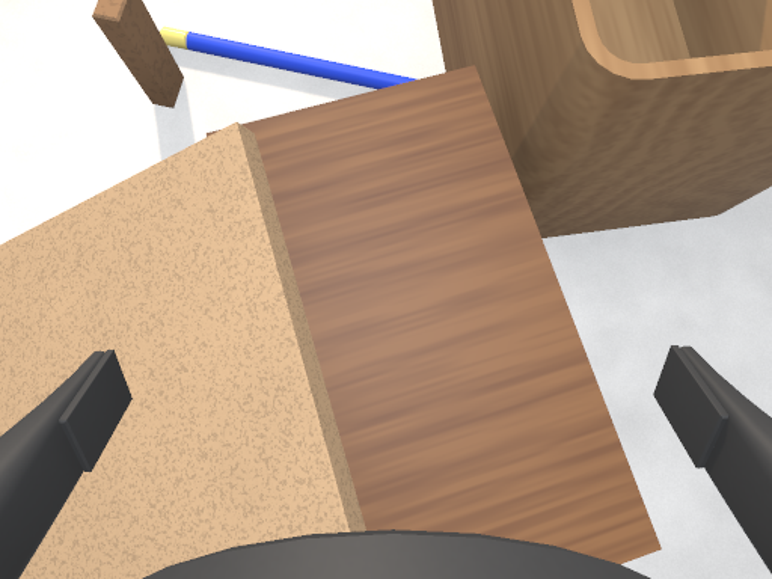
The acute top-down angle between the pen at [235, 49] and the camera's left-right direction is 12 degrees.
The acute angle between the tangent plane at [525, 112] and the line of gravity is 0 degrees.
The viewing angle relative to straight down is 13 degrees.
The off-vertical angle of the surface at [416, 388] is 90 degrees.
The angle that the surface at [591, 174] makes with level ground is 90 degrees.
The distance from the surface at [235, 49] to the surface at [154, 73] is 4.0 cm.
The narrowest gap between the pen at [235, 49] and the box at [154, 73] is 1.3 cm.
